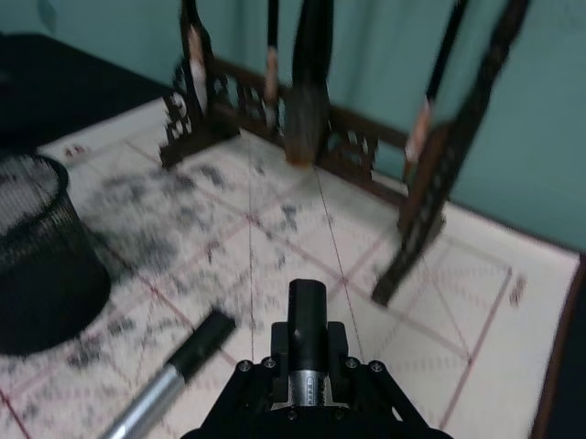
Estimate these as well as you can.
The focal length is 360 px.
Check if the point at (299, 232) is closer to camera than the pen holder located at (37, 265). Nope
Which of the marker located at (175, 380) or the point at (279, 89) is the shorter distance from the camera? marker located at (175, 380)
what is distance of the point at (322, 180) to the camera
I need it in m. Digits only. 0.364
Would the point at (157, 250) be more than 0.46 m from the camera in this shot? Nope
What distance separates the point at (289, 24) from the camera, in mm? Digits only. 367
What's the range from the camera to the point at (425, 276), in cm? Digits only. 28.0
